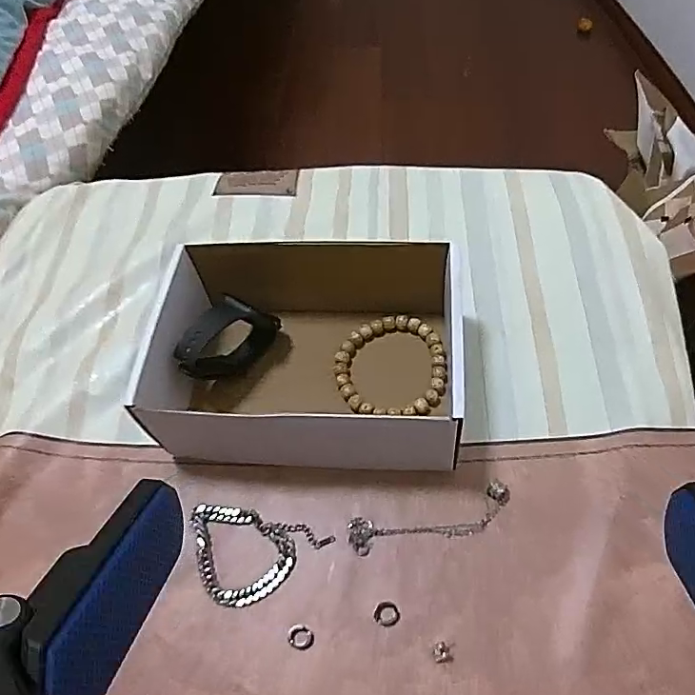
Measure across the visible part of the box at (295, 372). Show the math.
Physical size ≈ 13.9 cm
Edge pixels: (295, 243), (295, 466)
Apparent size = 466 − 243 = 223 px
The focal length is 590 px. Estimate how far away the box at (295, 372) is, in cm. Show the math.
Distance from the camera = focal length × physical size ÷ apparent size = 590 × 13.9 ÷ 223 = 36.8 cm
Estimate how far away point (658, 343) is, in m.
0.398
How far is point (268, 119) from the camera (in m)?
1.328
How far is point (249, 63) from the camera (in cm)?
150.3
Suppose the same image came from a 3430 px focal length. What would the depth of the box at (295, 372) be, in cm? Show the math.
Distance from the camera = focal length × physical size ÷ apparent size = 3430 × 13.9 ÷ 223 = 213.8 cm
